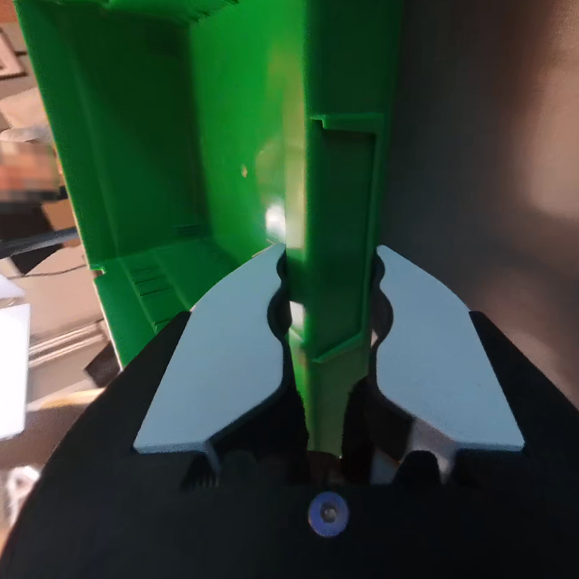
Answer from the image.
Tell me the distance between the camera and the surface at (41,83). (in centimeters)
It's 27.0 cm away.
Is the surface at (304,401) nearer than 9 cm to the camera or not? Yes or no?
no
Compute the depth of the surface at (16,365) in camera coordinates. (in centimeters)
About 69.7 cm from the camera.
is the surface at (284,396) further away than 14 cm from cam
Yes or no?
no
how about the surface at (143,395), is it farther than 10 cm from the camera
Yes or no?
no
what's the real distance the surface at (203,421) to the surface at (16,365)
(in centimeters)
~78.6 cm
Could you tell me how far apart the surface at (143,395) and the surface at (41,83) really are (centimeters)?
That's roughly 29.6 cm.
